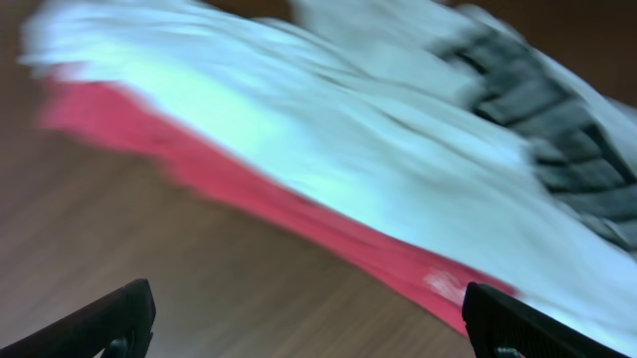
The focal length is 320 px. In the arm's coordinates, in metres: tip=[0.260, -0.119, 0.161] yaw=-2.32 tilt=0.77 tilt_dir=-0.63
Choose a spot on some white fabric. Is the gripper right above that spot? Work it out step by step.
White fabric: at (330, 105)
Going straight down, the gripper lands at: (339, 293)
Offset right in the picture ~ -0.003 m
Offset up in the picture ~ 0.152 m
Picture right, in the arm's axes = (cos(yaw), sin(yaw)) = (cos(-2.32), sin(-2.32)) = (-0.681, -0.732)
Picture up, in the arm's axes = (-sin(yaw), cos(yaw)) = (0.732, -0.681)
Move = offset right * picture right + offset up * picture up = -0.003 * (-0.681, -0.732) + 0.152 * (0.732, -0.681) = (0.113, -0.101) m
New position = tip + move = (0.260, -0.119) + (0.113, -0.101) = (0.373, -0.220) m
Length of the move = sqrt(0.113**2 + (-0.101)**2) = 0.152 m
Lined up (within 0.02 m)? 0.152 >= 0.02, so no
